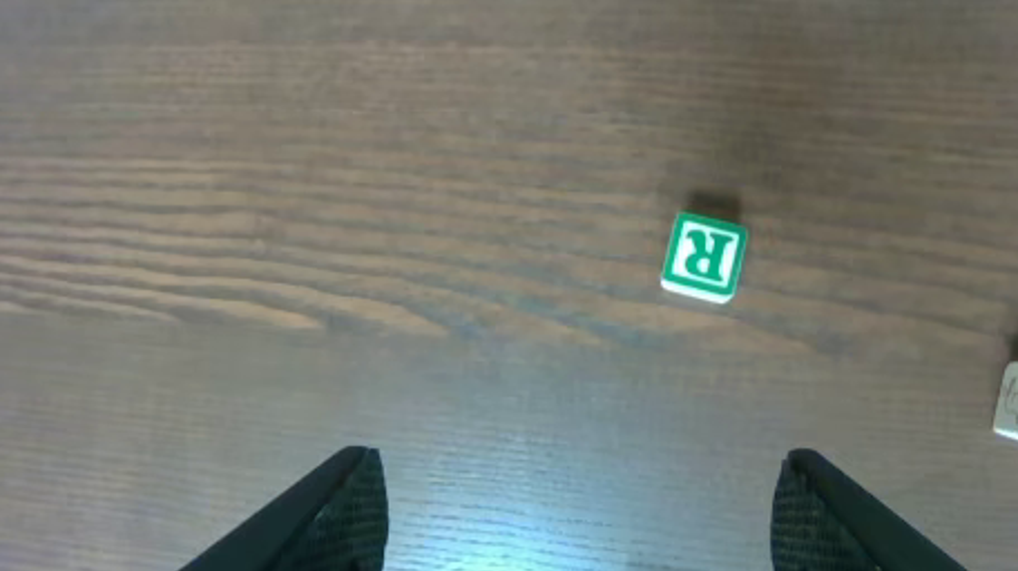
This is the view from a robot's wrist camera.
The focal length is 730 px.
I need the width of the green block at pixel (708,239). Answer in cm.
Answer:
I'd put it at 2.9 cm.
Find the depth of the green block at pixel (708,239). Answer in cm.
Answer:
Maybe 29.5 cm.
